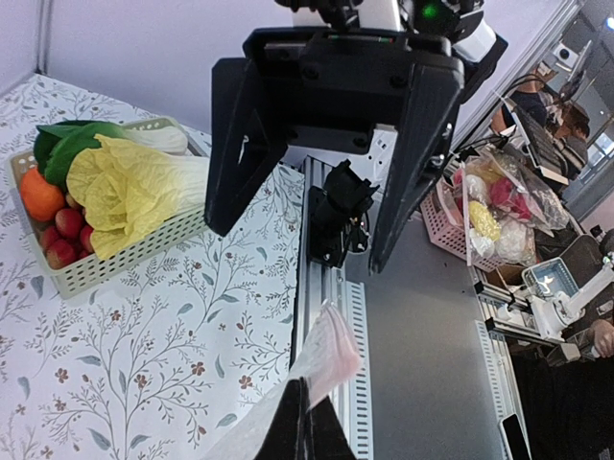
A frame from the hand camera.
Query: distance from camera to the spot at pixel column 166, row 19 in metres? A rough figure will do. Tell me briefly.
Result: The camera is separated from the spot at pixel column 166, row 19 by 0.54 metres.
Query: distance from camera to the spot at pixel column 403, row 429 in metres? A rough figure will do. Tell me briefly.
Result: The camera is separated from the spot at pixel column 403, row 429 by 0.42 metres.
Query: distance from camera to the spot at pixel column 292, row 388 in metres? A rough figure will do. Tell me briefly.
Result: The camera is separated from the spot at pixel column 292, row 388 by 0.08 metres.
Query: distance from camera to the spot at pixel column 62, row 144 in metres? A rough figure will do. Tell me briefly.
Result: The camera is separated from the spot at pixel column 62, row 144 by 0.30 metres.
